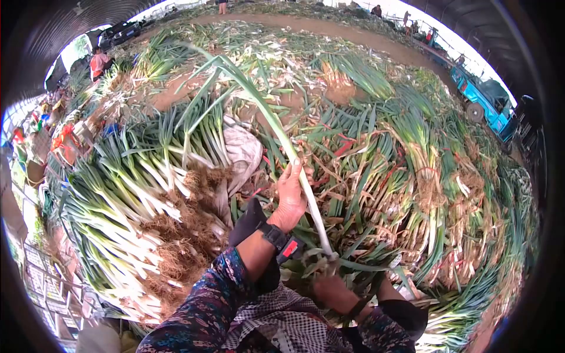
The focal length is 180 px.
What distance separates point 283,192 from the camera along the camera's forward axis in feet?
1.300

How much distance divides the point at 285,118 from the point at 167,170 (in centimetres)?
87.2

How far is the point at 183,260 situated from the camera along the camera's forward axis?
0.573 m

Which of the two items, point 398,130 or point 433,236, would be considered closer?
point 433,236

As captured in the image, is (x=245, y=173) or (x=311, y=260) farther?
(x=245, y=173)

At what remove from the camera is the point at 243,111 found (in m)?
1.264

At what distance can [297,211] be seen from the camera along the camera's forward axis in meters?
0.390

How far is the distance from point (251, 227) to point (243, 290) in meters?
0.154

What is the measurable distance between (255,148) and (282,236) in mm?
738

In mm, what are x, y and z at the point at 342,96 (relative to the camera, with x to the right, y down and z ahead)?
(568, -644, 1365)

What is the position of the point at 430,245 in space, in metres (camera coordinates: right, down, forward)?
(0.822, 0.388, 0.623)

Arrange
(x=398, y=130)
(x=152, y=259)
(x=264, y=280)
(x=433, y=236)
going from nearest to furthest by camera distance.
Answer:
1. (x=264, y=280)
2. (x=152, y=259)
3. (x=433, y=236)
4. (x=398, y=130)

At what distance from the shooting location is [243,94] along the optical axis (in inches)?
54.03

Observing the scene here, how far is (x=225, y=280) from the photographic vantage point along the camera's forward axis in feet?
1.005

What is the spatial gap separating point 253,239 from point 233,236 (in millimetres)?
85

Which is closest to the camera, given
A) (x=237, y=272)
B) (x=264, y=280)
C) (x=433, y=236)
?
(x=237, y=272)

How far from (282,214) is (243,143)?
754 millimetres

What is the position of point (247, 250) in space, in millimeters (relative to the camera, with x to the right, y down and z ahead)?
(-57, 165, 351)

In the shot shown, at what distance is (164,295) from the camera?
0.424 metres

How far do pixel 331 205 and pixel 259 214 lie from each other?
0.457m

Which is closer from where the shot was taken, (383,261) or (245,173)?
(383,261)

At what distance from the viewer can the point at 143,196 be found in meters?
0.591

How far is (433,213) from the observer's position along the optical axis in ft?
2.140
